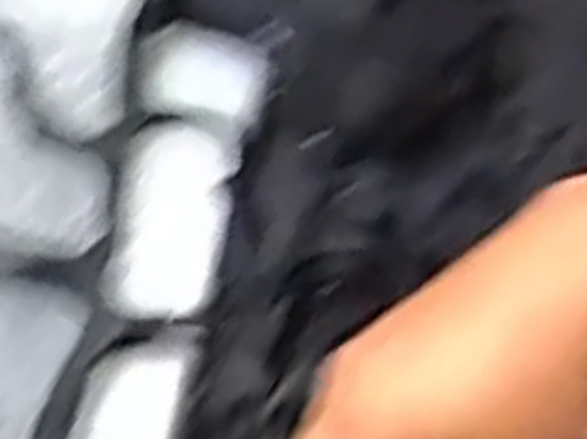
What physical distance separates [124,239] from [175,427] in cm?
9.7

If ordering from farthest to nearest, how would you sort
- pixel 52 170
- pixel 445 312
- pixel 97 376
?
pixel 52 170
pixel 97 376
pixel 445 312

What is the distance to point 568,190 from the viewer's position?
45.3 cm

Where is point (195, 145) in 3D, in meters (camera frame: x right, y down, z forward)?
(-0.044, -0.033, 0.642)

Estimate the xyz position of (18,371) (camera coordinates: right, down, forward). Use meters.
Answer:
(-0.111, 0.062, 0.575)

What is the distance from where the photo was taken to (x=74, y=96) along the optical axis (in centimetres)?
66.5

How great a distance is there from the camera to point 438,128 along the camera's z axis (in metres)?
0.707

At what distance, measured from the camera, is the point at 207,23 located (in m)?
0.687

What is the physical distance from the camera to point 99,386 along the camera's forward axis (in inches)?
22.11

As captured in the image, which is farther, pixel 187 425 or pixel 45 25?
pixel 45 25

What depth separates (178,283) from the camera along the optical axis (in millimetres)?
611

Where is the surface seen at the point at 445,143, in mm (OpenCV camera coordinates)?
(74, -38, 714)

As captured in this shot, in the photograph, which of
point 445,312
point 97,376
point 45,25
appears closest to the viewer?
point 445,312

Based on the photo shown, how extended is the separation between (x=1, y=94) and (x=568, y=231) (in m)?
0.317

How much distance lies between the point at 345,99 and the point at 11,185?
154 millimetres

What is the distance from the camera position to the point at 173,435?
56.4cm

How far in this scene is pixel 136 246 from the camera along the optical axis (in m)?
0.619

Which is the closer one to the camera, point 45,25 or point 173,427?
point 173,427

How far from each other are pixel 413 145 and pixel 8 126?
19.9 cm

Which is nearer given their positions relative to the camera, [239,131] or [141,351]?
[141,351]

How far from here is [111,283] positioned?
61.1 cm

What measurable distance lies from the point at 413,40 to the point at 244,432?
0.640 ft

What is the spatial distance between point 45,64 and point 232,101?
9.5 cm
